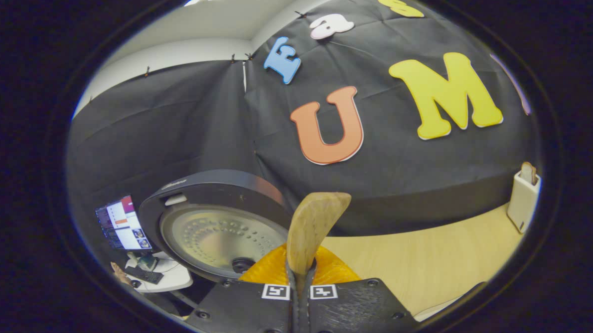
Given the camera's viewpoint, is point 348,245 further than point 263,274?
Yes

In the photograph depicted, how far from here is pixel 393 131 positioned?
1.554 ft

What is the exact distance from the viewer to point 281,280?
0.243 ft

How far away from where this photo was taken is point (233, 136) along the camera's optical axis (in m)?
0.815

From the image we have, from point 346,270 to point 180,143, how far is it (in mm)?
1026

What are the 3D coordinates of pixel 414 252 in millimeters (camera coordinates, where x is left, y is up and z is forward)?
(-342, -266, 311)

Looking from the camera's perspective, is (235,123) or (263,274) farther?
(235,123)

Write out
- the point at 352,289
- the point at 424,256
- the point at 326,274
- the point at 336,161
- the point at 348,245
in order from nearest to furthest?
the point at 352,289, the point at 326,274, the point at 424,256, the point at 348,245, the point at 336,161

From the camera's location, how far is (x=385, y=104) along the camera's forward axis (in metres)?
0.469

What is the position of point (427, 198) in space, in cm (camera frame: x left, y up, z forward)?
(-45.4, -11.1, 42.0)

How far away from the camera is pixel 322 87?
62.0 centimetres

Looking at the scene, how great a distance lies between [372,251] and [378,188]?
0.852ft

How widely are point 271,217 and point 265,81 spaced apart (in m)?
0.961

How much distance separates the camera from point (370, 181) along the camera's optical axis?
56.3 centimetres

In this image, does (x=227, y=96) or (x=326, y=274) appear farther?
(x=227, y=96)

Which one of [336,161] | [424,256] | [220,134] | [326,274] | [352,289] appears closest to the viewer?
[352,289]

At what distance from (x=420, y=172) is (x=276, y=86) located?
2.688 ft

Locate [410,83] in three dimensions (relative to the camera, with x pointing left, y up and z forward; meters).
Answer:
(-0.372, 0.328, 0.379)

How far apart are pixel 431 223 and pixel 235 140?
3.266 feet

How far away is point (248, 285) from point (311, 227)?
0.053 metres

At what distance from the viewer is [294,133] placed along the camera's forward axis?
30.29 inches

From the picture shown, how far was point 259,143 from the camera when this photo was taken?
0.910 m

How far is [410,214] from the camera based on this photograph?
18.58 inches
